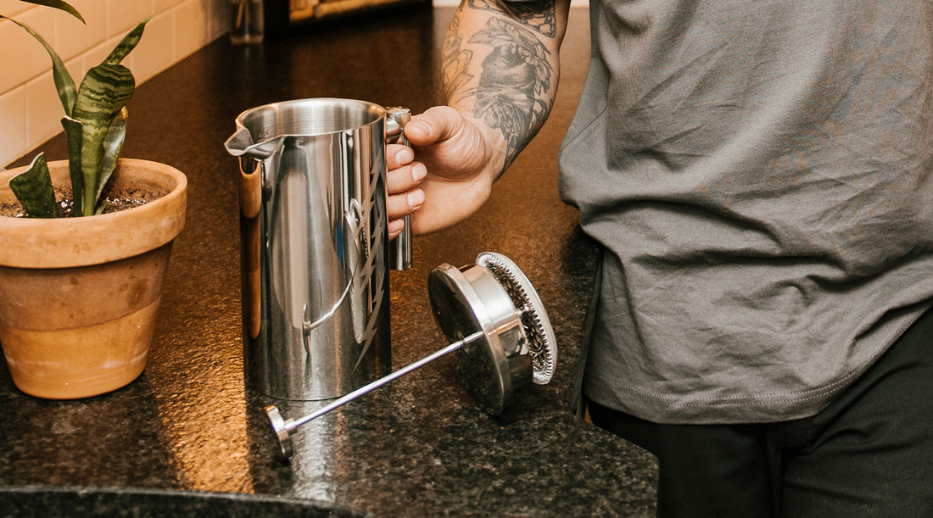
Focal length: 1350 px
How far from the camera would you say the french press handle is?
95.9 centimeters
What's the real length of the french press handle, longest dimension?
11.0 centimeters
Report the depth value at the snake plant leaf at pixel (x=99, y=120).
83.9 centimeters
